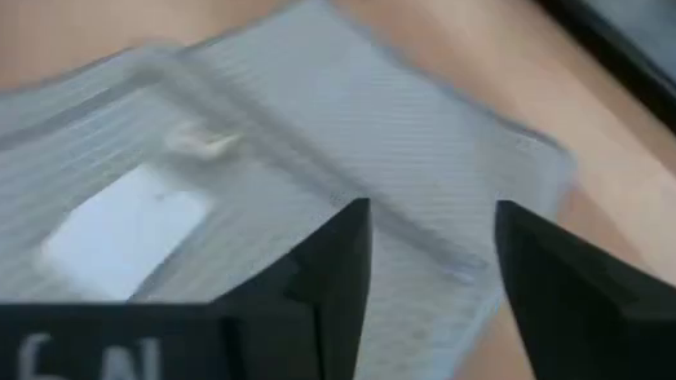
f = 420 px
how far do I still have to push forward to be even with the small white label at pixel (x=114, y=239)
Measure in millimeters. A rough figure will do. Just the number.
43

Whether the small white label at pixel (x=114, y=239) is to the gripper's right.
no

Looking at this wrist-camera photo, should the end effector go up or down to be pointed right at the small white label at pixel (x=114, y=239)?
down

